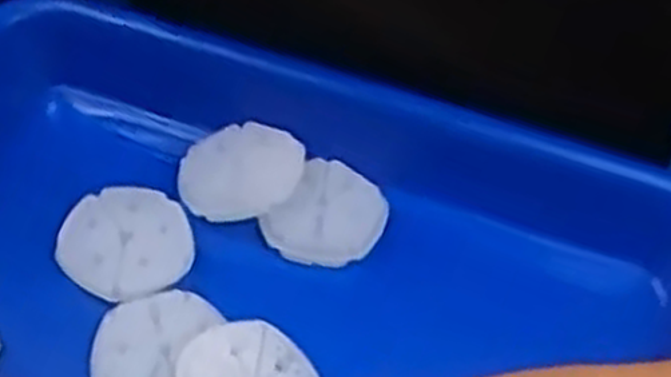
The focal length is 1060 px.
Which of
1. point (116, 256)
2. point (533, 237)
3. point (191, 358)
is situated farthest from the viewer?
point (533, 237)

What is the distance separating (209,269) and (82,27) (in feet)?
0.317

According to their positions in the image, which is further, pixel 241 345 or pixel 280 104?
pixel 280 104

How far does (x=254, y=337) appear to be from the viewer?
27.3cm

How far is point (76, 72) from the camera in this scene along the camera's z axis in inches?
13.47

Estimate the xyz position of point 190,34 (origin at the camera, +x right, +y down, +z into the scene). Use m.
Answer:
(-0.048, -0.051, 0.353)

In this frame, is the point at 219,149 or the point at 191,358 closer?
the point at 191,358

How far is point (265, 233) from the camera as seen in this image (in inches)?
12.20

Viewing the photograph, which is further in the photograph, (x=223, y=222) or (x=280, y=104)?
(x=280, y=104)

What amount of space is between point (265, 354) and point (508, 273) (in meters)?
0.087

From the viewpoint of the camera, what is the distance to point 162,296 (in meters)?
0.287

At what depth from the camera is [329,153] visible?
34.6 cm

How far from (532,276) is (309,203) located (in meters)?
0.070

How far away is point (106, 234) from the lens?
0.981 feet

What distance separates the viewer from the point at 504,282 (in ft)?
1.051

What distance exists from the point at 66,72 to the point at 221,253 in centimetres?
8.5

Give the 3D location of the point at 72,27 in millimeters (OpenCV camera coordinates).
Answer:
(-86, -53, 342)

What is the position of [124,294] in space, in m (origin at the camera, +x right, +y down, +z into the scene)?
(-0.058, 0.029, 0.288)

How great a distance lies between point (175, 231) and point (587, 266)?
0.120m

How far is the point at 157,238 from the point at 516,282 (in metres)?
0.107

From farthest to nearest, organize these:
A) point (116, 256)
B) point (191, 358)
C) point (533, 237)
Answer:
point (533, 237) → point (116, 256) → point (191, 358)

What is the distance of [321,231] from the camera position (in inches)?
12.22

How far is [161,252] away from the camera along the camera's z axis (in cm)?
29.6
